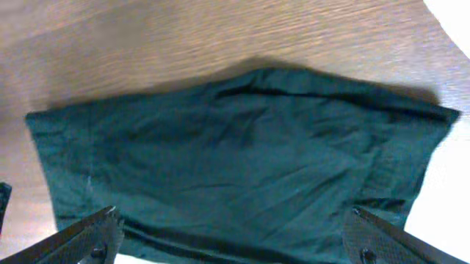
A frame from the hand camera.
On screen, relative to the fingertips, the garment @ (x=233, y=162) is higher.
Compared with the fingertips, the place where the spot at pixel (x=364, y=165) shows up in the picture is higher.
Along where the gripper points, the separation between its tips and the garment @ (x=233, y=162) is 20.3 centimeters.
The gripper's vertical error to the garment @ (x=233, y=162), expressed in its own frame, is 10.0 centimeters down.
